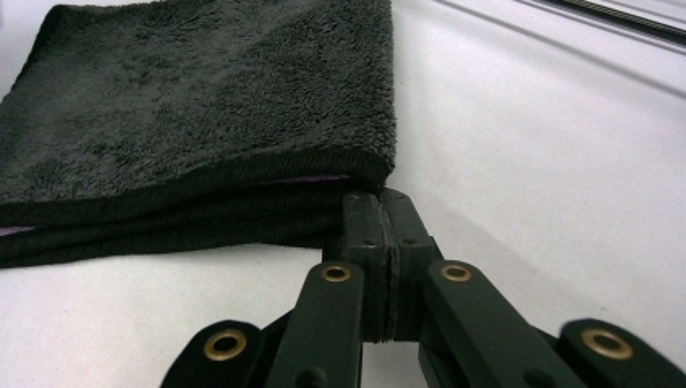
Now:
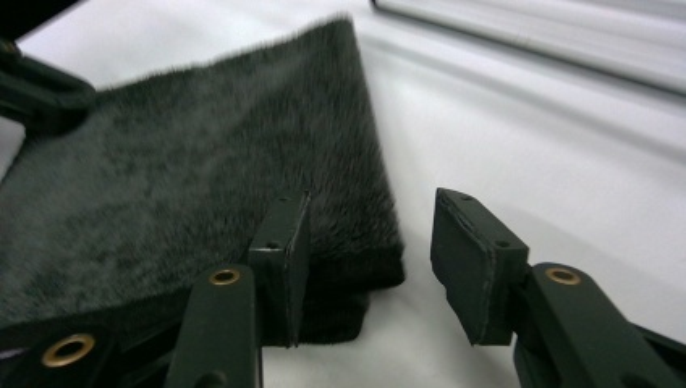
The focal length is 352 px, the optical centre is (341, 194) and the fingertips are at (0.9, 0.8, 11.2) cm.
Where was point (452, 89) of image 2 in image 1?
[482, 31]
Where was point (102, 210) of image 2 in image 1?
[111, 114]
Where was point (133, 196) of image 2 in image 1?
[142, 103]
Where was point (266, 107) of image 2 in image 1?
[286, 28]
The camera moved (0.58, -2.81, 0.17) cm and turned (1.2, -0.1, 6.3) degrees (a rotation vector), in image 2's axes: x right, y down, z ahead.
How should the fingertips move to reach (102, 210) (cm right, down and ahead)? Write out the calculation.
Same point in image 1: (111, 114)
Lens distortion: small
Corrected for the turn = (111, 114) rotated by (-1.2, 0.1, -6.3) degrees = (106, 147)
Shift in y = 147 − 210 = -63 px
Pixels from centre = 147 − 194 = -47 px
Depth = (focal length × move down − pixels from centre × move ahead) / shift = (352 × (-2.81) − (-47) × 0.17) / (-63) = (-989.12 − (-7.99)) / (-63) = -981.13 / (-63) = 15.6 cm
Right of the camera = (x − centre x) × depth / focal length = (102 − 341) × 15.6 / 352 = -10.6 cm
Down from the camera = (y − centre y) × depth / focal length = (210 − 194) × 15.6 / 352 = 0.7 cm
Offset = (right, down, depth) − fingertips = (-10.6, 0.7, 15.6) − (0.9, 0.8, 11.2) = (-11.5, -0.1, 4.4) cm
Between the fingers? no
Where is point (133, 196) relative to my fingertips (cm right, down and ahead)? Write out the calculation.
Same point in image 1: (142, 103)
Lens distortion: small
Corrected for the turn = (142, 103) rotated by (-1.2, 0.1, -6.3) degrees = (135, 133)
Shift in y = 133 − 196 = -63 px
Pixels from centre = 133 − 194 = -61 px
Depth = (focal length × move down − pixels from centre × move ahead) / shift = (352 × (-2.81) − (-61) × 0.17) / (-63) = (-989.12 − (-10.37)) / (-63) = -978.75 / (-63) = 15.5 cm
Right of the camera = (x − centre x) × depth / focal length = (133 − 341) × 15.5 / 352 = -9.2 cm
Down from the camera = (y − centre y) × depth / focal length = (196 − 194) × 15.5 / 352 = 0.1 cm
Offset = (right, down, depth) − fingertips = (-9.2, 0.1, 15.5) − (0.9, 0.8, 11.2) = (-10.1, -0.7, 4.3) cm
Between the fingers? no
